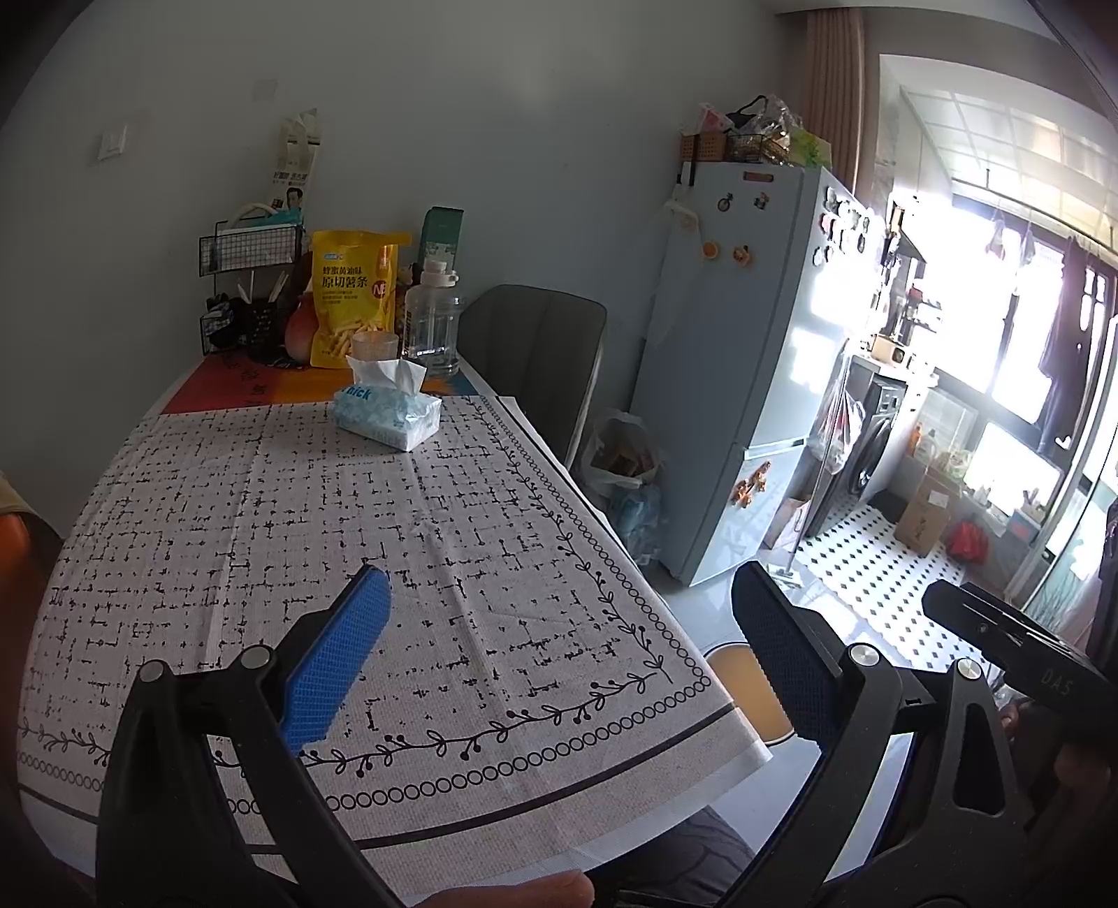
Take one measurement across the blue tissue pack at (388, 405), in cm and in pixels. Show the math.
Actual size ≈ 11.8 cm
Opposite edges: (376, 441), (405, 361)
Apparent size = √((405 − 376)² + (441 − 361)²) = 85 px
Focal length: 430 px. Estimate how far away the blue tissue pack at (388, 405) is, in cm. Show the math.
Depth = focal length × actual size / apparent size = 430 × 11.8 / 85 = 59.7 cm
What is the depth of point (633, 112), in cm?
105.5
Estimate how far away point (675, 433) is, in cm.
142.5
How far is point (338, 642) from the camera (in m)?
0.08
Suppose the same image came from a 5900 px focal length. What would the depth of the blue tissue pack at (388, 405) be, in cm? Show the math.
Depth = focal length × actual size / apparent size = 5900 × 11.8 / 85 = 819.1 cm
